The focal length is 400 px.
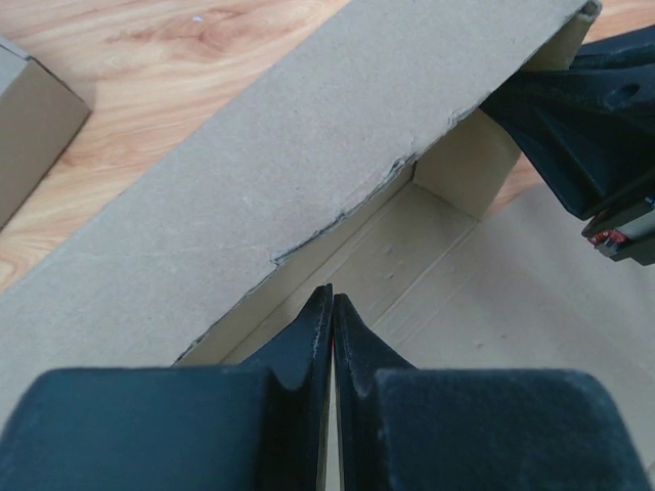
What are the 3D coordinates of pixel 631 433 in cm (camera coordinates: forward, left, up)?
(25.1, -19.0, -11.7)

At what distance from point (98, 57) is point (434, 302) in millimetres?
363

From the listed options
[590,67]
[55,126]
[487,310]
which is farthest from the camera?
[55,126]

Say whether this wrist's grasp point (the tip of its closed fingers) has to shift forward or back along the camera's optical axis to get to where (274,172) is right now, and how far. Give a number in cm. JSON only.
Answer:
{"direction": "back", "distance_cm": 3.4}

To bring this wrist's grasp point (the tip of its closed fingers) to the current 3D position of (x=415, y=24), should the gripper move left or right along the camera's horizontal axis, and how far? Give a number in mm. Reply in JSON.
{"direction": "right", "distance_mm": 27}

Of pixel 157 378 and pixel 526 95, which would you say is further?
pixel 526 95

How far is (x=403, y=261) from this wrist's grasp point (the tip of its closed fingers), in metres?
0.15

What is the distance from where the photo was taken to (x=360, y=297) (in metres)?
0.29

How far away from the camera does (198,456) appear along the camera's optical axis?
0.03 metres

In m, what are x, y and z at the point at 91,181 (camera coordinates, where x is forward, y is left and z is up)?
(0.328, 0.201, 0.056)

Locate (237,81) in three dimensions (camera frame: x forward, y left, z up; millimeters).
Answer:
(342, 82, 144)

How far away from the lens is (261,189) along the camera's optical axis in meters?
0.12

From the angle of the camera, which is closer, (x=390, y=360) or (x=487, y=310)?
(x=390, y=360)

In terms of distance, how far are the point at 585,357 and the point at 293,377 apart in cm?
26.6

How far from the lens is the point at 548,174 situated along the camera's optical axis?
17.6cm

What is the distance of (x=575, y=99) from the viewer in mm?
137

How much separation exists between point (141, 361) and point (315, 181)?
2.65 inches

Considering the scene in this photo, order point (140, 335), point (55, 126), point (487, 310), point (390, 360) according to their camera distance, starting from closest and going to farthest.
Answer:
point (390, 360) → point (140, 335) → point (487, 310) → point (55, 126)

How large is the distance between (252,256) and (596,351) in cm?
26.2

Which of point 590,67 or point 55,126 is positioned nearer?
point 590,67

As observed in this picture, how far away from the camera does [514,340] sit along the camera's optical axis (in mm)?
272

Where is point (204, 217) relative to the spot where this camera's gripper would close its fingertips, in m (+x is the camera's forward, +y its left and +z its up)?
(-0.036, 0.036, 0.028)

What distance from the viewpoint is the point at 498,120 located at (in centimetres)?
18.4

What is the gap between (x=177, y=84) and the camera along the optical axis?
34.6cm

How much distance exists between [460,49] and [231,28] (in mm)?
302

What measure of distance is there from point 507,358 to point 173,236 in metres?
0.24

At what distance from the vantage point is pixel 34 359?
0.11m
